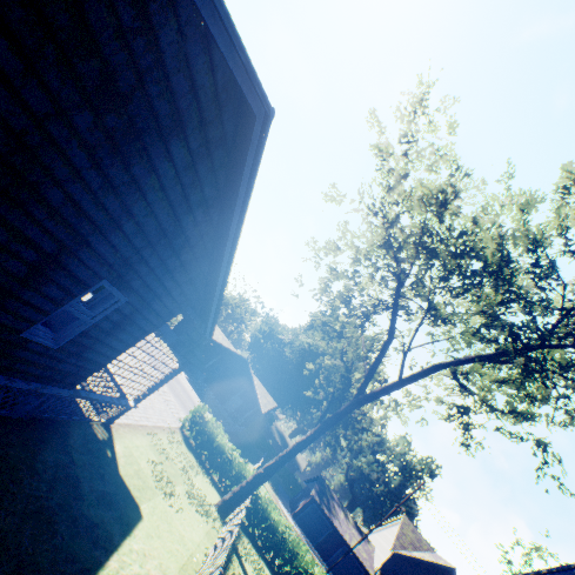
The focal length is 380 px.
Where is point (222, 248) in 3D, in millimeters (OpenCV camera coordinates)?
(-1263, -724, 7257)

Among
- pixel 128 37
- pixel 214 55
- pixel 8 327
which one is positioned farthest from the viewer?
pixel 8 327

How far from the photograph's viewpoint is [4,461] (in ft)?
21.6

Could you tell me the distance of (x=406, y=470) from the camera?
78.1 meters

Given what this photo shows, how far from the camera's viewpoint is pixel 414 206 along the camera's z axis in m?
19.3

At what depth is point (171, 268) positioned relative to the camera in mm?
7418

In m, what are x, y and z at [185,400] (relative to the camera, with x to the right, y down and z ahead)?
(-8.36, 9.24, 29.66)

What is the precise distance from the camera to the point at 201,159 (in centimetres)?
569

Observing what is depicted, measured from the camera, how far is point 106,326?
7.42m

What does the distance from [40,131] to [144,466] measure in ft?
39.4

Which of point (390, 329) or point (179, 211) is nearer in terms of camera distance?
point (179, 211)

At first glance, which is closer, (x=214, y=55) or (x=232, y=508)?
(x=214, y=55)

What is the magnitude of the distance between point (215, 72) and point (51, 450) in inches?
337

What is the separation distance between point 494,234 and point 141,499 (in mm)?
16214

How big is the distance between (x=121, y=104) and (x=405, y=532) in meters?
54.6

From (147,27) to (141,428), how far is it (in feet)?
48.7

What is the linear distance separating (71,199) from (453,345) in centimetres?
2139

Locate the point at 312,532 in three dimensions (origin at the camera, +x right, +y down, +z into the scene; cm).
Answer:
(282, 2857, 4226)

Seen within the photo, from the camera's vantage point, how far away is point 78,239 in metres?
5.20

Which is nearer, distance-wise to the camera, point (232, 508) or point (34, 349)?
point (34, 349)

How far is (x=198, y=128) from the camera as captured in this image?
5.20m

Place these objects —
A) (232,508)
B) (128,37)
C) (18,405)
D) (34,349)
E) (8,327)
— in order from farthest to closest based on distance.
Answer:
(232,508) > (18,405) > (34,349) > (8,327) > (128,37)

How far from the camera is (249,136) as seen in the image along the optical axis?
5.28 metres
